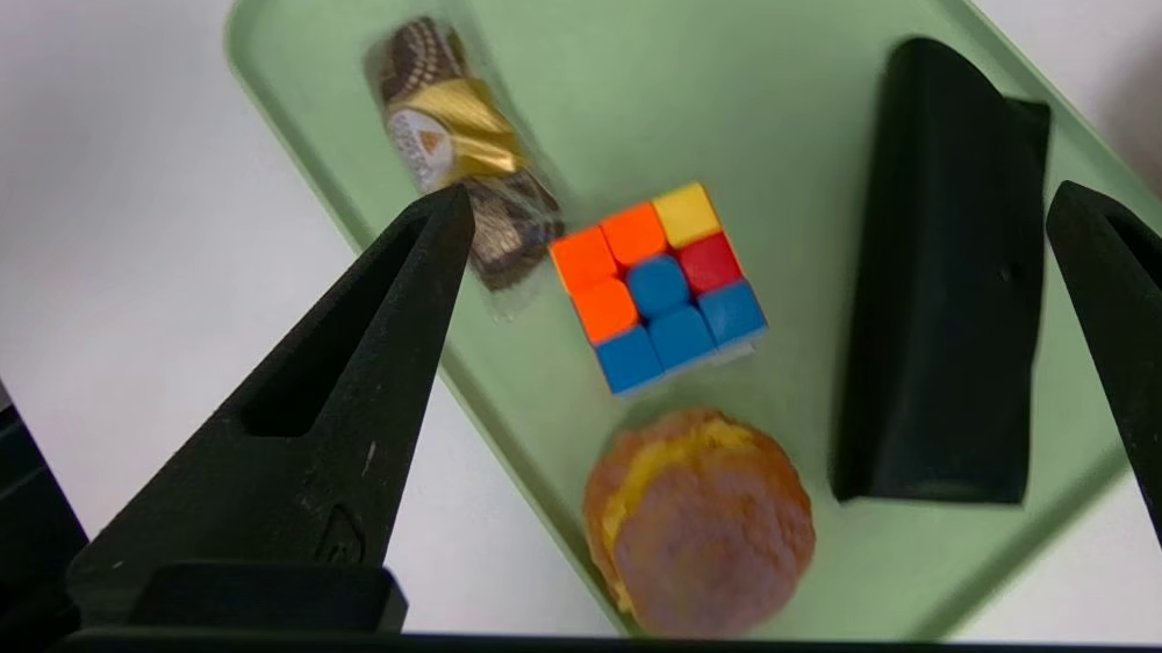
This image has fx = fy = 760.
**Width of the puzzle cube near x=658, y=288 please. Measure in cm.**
About 5.5 cm.

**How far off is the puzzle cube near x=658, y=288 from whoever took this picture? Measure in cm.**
Around 24.9 cm.

